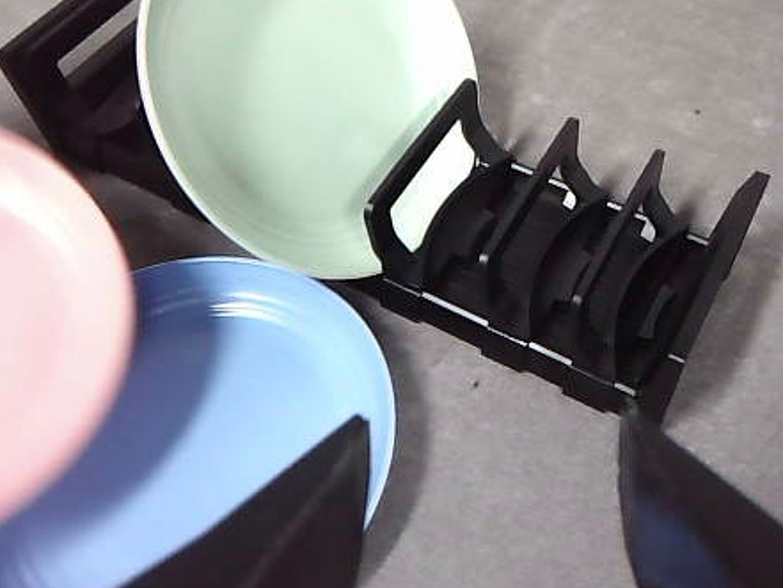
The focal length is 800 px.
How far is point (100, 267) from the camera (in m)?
0.37
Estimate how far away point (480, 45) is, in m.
0.56
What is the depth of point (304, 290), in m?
0.41
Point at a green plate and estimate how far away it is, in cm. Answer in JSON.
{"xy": [304, 38], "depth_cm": 42.7}
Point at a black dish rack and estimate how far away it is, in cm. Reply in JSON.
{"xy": [585, 290], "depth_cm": 35.1}
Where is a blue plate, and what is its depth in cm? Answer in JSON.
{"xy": [256, 361], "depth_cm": 40.9}
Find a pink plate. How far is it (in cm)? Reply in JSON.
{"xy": [20, 272], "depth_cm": 36.2}
